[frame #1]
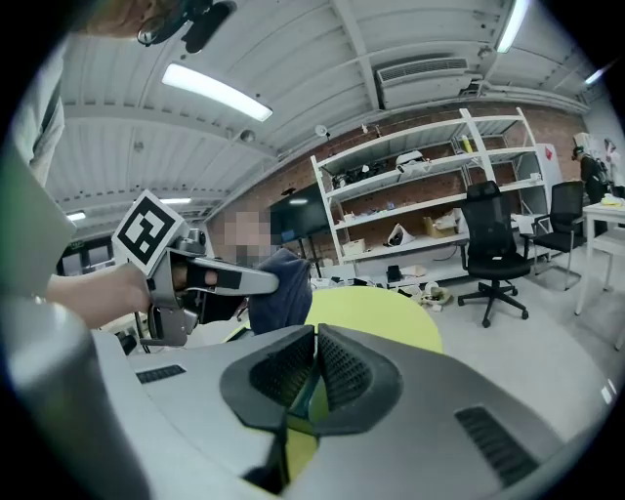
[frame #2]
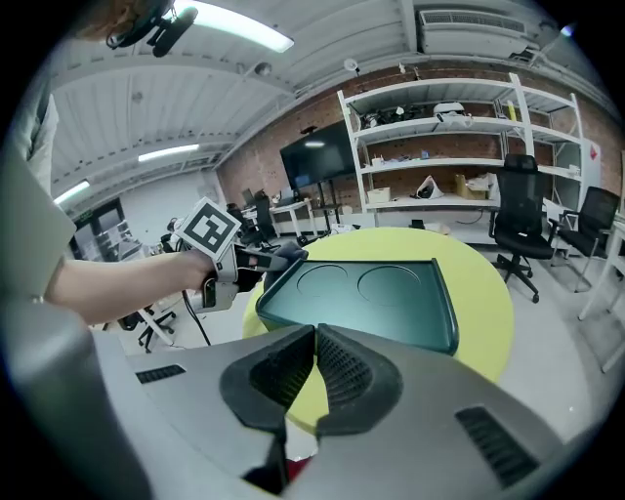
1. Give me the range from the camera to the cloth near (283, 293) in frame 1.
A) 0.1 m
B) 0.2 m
B
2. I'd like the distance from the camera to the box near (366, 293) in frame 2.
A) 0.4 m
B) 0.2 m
B
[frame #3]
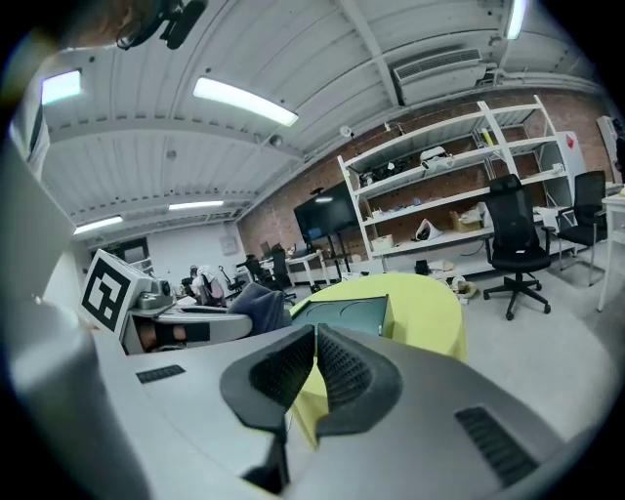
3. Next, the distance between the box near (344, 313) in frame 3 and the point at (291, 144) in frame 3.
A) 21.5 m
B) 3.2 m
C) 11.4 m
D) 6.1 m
B
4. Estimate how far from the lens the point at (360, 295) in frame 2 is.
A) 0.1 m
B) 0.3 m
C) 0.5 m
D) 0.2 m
D
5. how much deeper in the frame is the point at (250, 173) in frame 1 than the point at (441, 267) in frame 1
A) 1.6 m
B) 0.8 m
A
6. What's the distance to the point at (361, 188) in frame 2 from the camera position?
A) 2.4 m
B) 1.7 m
B
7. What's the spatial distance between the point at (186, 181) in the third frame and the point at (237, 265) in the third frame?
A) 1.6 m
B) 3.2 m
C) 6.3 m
B
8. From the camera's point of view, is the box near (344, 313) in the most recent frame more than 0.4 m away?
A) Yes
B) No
B
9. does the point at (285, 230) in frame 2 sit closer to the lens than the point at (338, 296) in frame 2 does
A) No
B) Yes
A
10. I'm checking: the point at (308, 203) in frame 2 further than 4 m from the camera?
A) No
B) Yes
A
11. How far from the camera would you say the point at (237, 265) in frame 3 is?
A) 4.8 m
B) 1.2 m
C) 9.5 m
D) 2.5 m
A
